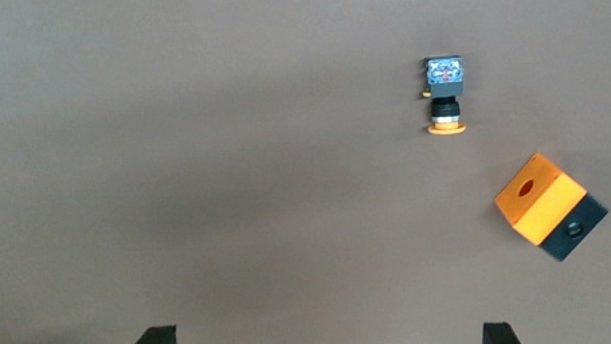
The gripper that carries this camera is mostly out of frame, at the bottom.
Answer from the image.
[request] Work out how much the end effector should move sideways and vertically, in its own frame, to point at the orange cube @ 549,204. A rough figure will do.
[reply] 19 cm right; 4 cm down
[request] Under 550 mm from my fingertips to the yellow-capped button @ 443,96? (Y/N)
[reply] Y
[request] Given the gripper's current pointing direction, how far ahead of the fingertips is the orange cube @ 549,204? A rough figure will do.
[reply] 33 cm
